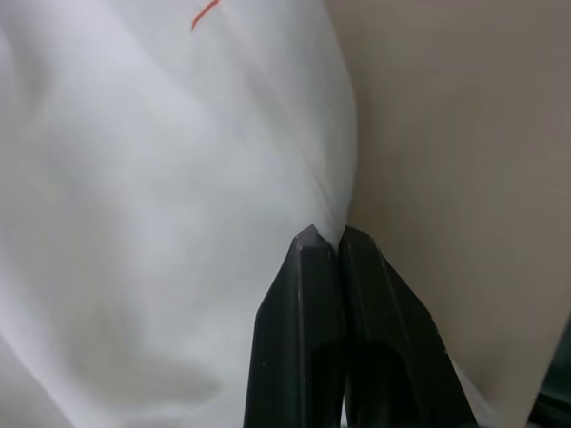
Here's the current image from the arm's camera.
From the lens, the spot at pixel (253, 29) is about 7.6 cm away.
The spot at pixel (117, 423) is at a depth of 10.2 cm.
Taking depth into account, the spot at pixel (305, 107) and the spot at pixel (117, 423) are 9.7 cm apart.
